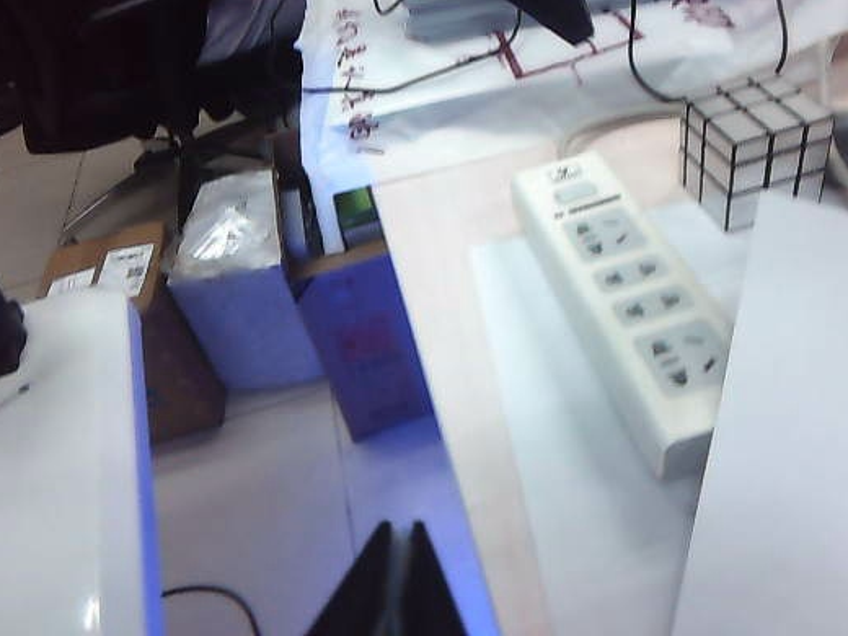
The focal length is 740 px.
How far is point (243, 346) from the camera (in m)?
1.321
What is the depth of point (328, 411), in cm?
133.2
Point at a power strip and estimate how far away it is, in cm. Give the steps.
Pixel: (653, 333)
Endpoints: (581, 337), (693, 277)
Apparent span = √((693 − 581)² + (337 − 277)²) = 127 px
Actual span ≈ 5.8 cm
Distance from the camera = focal length × actual span ÷ apparent span = 740 × 5.8 ÷ 127 = 33.8 cm
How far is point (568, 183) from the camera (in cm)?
41.3
